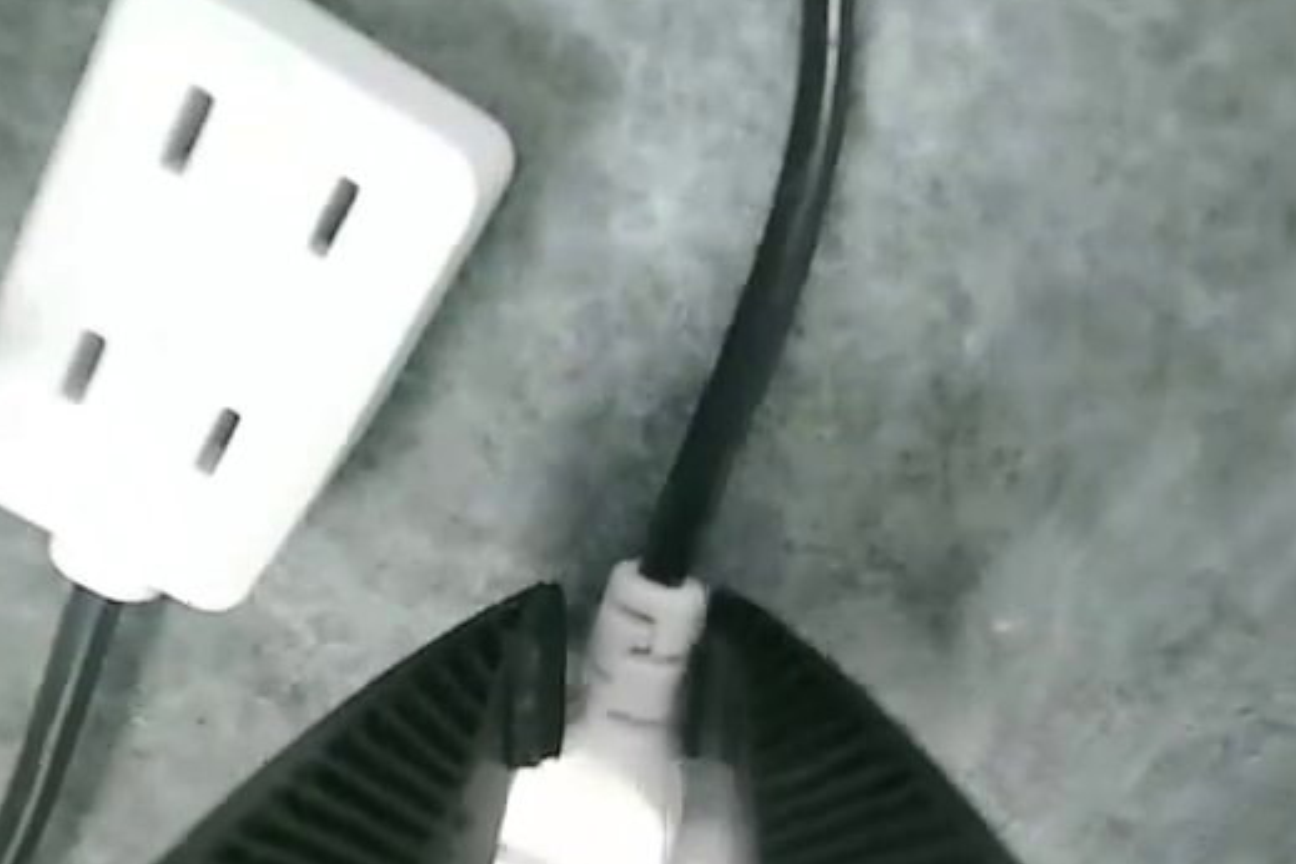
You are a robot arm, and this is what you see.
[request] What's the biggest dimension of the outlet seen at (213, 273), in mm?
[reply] Roughly 56 mm
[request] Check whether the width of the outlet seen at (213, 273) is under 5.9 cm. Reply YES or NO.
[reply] YES
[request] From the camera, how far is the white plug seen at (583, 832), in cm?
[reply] Roughly 12.5 cm
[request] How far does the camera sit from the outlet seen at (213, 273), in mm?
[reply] Roughly 100 mm
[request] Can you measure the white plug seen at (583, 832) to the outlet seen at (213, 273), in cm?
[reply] Roughly 7.1 cm
